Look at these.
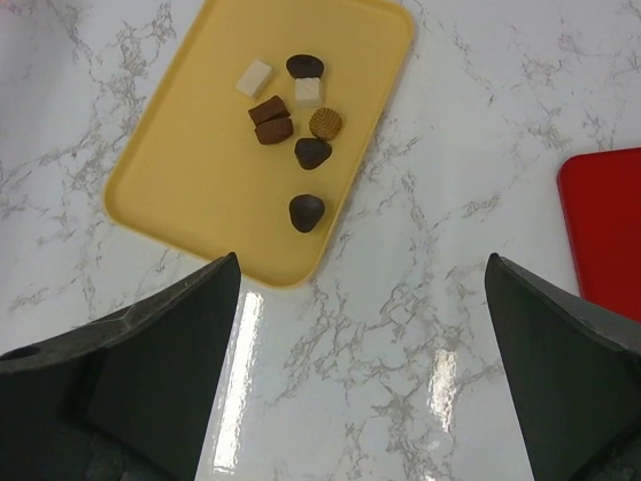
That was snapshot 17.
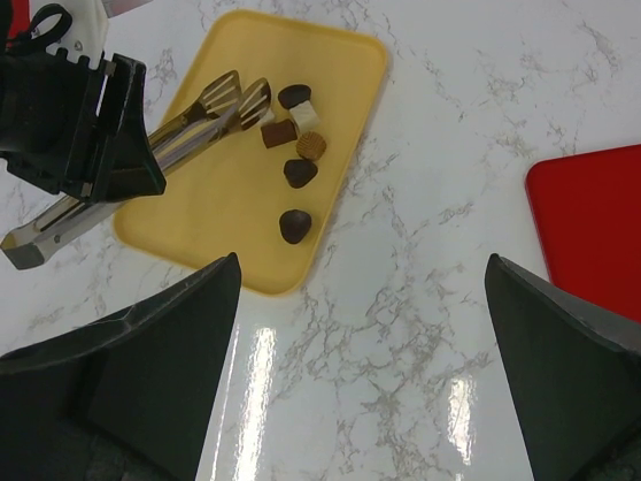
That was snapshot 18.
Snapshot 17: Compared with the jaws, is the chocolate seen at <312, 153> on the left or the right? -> left
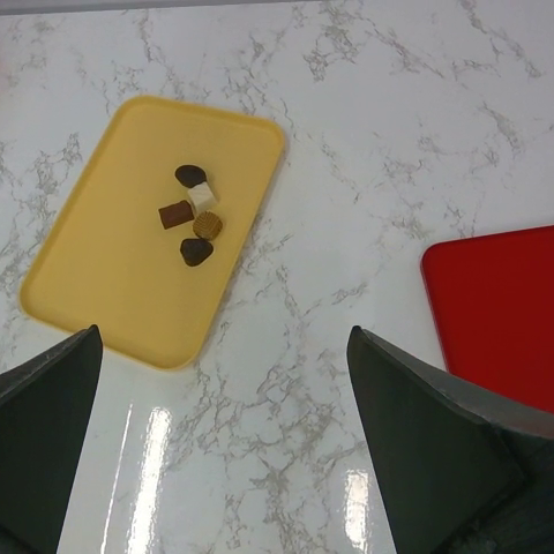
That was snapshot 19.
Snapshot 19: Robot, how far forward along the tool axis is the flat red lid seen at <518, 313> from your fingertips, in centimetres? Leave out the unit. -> 15.5
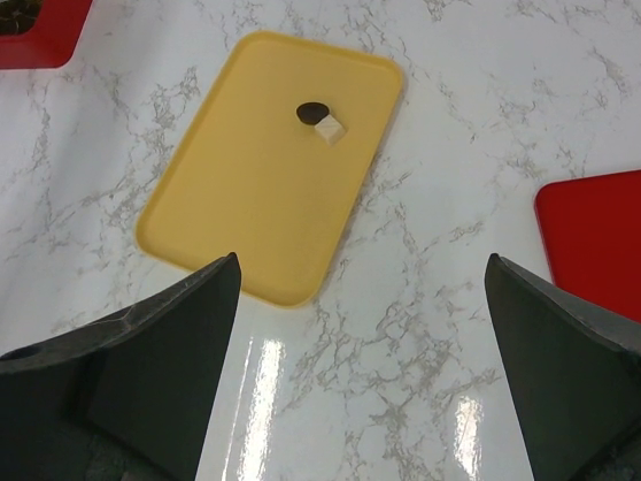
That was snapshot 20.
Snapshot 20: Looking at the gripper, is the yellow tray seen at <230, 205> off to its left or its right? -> left
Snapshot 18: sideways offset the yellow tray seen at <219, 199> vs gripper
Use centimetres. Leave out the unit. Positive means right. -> -15.1
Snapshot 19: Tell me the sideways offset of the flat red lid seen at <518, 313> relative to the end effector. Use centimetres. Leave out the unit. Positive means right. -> 26.6
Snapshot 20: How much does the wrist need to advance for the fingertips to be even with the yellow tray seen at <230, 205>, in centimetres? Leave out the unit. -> 24.0
